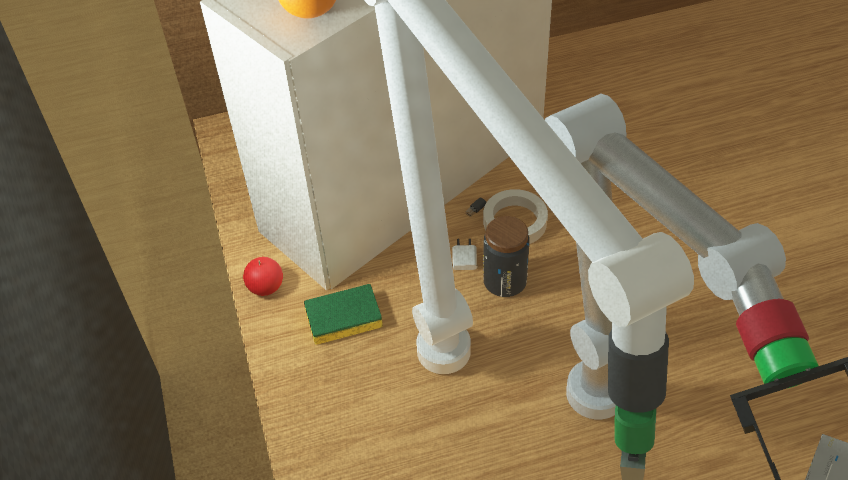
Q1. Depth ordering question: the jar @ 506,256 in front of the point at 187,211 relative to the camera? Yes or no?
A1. yes

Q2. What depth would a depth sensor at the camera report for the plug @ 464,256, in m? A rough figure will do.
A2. about 1.6 m

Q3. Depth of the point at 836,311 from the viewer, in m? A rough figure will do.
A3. about 1.5 m

